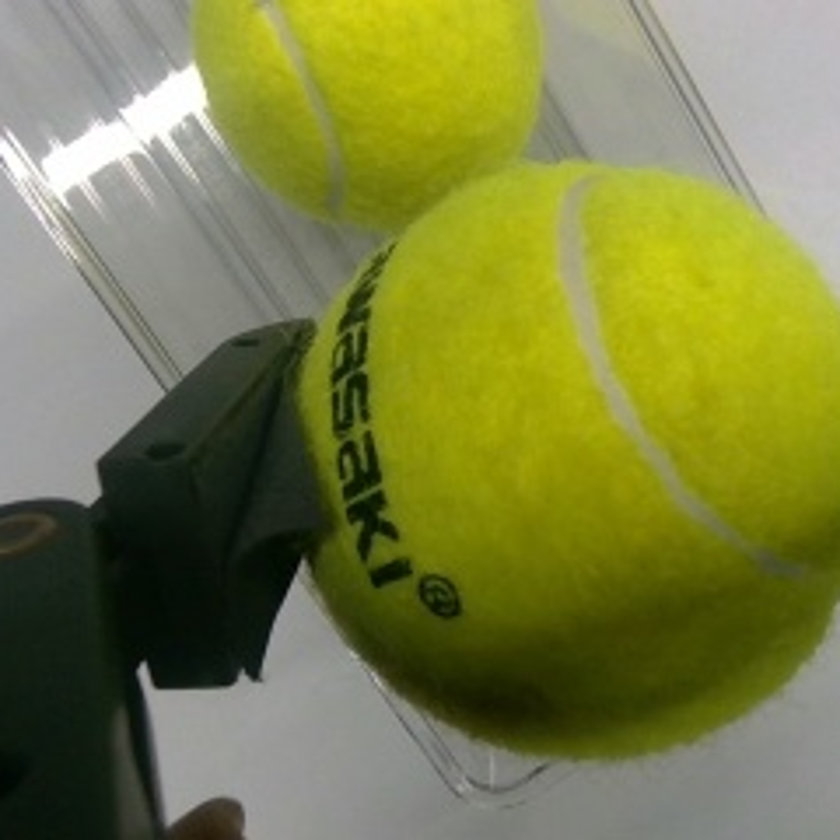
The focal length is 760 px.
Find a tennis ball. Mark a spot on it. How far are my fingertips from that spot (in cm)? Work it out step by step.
Where the fingertips would meet: at (569, 387), depth ≈ 10.8 cm
Tennis ball: at (372, 96), depth ≈ 12.7 cm
Ahead = object depth - fingertip depth = 12.7 - 10.8 = 1.9 cm
Right of the fingertips ≈ -3.2 cm
Down from the fingertips ≈ -5.0 cm
Distance = sqrt(ahead^2 + right^2 + down^2) = sqrt(1.9^2 + (-3.2)^2 + (-5.0)^2) = 6.2 cm
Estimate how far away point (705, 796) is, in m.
0.223
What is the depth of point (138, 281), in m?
0.187
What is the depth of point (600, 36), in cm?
19.0
